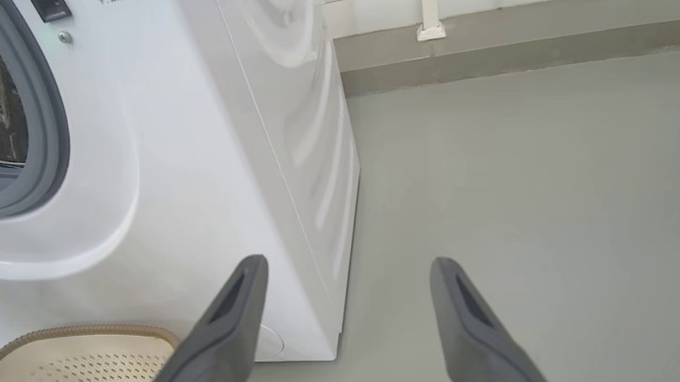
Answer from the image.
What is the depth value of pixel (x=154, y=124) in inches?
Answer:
11.8
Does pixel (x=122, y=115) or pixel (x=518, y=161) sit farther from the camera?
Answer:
pixel (x=518, y=161)
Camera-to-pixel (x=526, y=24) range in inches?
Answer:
40.7
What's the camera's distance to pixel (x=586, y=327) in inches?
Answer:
19.2
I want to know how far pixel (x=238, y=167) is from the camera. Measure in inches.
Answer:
12.4
